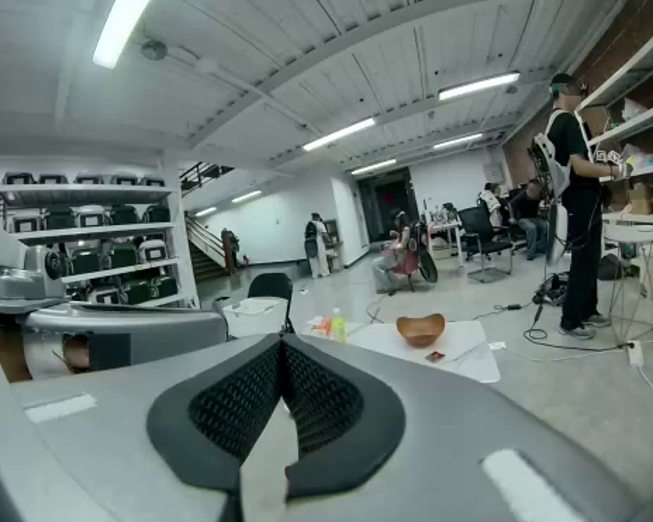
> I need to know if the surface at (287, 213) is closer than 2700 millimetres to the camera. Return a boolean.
false
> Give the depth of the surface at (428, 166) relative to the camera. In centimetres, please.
around 533.3 centimetres
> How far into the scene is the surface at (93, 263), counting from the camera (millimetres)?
around 1271 millimetres
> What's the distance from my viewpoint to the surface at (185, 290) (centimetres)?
around 236.5 centimetres
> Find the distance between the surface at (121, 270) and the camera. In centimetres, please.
around 144.1 centimetres
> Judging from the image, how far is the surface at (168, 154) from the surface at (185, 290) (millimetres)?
around 1948 millimetres
